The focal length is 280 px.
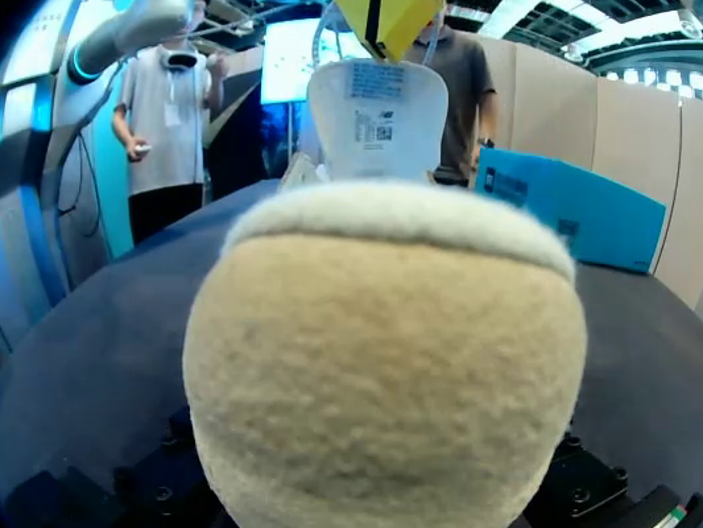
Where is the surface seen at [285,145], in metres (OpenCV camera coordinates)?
(-0.502, -0.891, 1.921)

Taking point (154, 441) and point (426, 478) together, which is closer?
point (426, 478)

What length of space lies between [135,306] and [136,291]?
0.039 m

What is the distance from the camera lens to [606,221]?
286mm

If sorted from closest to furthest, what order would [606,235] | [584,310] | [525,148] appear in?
[584,310] → [606,235] → [525,148]

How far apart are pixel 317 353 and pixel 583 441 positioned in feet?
0.548

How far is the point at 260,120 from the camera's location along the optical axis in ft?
5.770

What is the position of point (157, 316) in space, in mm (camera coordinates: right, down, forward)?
(-176, 42, 203)

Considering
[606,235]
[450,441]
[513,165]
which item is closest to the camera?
[450,441]

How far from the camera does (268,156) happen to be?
1.957 meters

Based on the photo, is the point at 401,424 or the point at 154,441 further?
the point at 154,441

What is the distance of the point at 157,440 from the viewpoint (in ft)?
0.328

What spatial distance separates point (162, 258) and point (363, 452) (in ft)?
1.277

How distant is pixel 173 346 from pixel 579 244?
0.501 m

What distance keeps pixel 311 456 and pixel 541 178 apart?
431mm

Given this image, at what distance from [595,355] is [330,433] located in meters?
0.234

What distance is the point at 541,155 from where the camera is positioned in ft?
5.375

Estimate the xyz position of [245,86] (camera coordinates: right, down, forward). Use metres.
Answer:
(-0.745, -1.240, 1.543)

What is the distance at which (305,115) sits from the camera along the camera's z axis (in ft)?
6.050

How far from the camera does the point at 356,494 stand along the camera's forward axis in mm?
34

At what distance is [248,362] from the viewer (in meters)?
0.040

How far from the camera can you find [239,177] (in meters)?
1.867

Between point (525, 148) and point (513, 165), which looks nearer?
point (513, 165)
